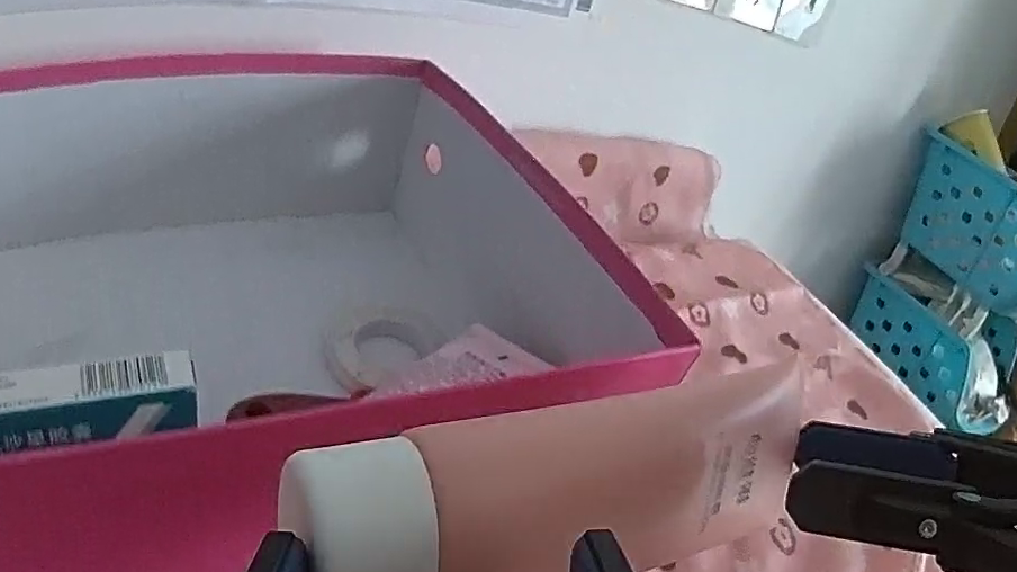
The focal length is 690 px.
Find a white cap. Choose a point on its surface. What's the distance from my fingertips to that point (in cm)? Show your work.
Where the fingertips would meet: at (441, 549), depth ~ 13.1 cm
White cap: at (361, 505), depth ~ 11.7 cm
Ahead = object depth - fingertip depth = 11.7 - 13.1 = -1.4 cm
Right of the fingertips ~ -1.4 cm
Down from the fingertips ~ -1.1 cm
Straight-line distance = sqrt(ahead**2 + right**2 + down**2) = sqrt((-1.4)**2 + (-1.4)**2 + (-1.1)**2) = 2.3 cm
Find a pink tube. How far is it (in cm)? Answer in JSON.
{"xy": [442, 525], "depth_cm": 12.1}
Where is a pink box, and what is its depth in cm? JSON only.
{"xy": [205, 205], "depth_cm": 37.3}
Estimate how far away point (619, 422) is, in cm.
15.0
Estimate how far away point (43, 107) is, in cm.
28.5
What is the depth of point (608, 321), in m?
0.27
